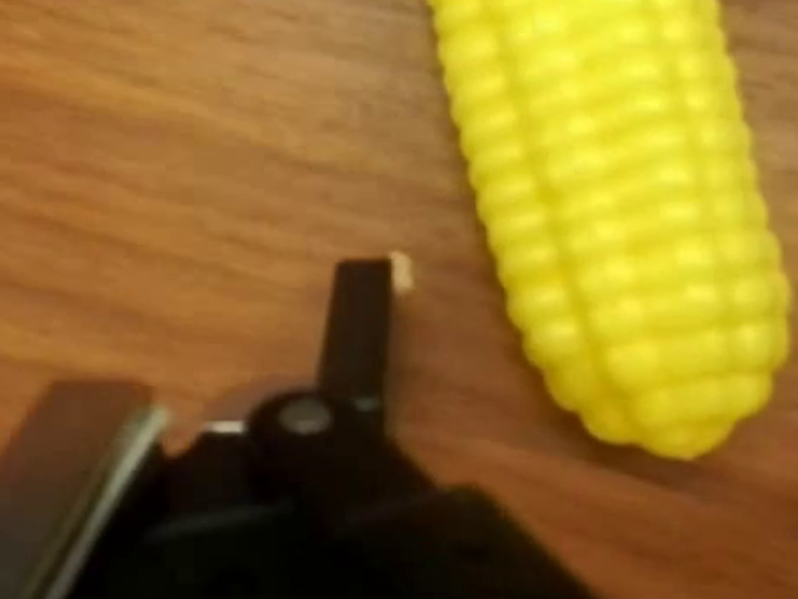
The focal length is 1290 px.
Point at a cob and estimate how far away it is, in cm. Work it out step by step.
Position in the image: (580, 36)
Opposite edges: (452, 114), (724, 45)
Span in the image = √((724 − 452)² + (114 − 45)²) = 281 px
Actual span ≈ 3.3 cm
Distance from the camera = focal length × actual span ÷ span in the image = 1290 × 3.3 ÷ 281 = 15.1 cm
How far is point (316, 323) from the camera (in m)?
0.186
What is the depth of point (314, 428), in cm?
11.8
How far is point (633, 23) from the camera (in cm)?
14.6
